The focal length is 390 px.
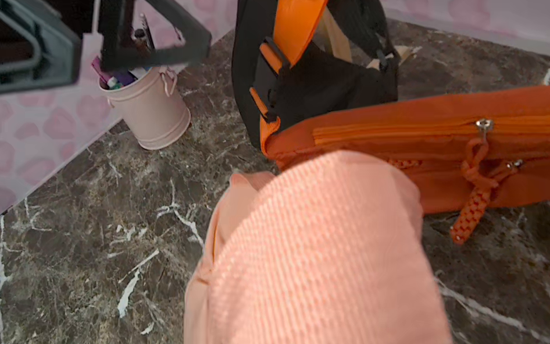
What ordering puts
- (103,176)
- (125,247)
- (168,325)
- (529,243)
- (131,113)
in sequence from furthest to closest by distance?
(103,176), (131,113), (125,247), (168,325), (529,243)

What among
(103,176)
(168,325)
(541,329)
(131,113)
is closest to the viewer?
(541,329)

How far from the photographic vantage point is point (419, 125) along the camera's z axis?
341 mm

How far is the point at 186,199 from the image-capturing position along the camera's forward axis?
0.500m

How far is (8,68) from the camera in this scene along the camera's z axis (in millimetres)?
117

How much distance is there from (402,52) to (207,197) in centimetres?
31.8

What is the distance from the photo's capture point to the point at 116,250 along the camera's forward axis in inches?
19.01

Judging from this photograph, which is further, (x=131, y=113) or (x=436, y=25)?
(x=436, y=25)

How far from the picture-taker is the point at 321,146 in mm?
379

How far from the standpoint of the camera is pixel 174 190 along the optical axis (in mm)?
516

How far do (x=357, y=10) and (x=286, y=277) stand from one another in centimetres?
28.5

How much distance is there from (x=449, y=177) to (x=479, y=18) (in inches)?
11.89

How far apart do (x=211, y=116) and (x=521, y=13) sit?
16.78 inches

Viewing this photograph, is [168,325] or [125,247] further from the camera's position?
[125,247]

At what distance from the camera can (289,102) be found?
0.398 m

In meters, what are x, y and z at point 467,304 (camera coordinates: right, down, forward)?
(0.154, 0.098, 0.359)

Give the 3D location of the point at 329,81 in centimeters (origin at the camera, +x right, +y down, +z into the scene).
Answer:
(5.3, -8.6, 39.3)

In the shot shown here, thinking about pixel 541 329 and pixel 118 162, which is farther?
pixel 118 162

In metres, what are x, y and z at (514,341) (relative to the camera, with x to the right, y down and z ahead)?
(0.176, 0.115, 0.336)

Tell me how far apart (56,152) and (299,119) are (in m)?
0.513

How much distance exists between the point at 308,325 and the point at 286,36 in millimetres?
279

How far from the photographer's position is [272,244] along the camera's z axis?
0.086 m

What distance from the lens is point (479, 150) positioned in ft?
1.083
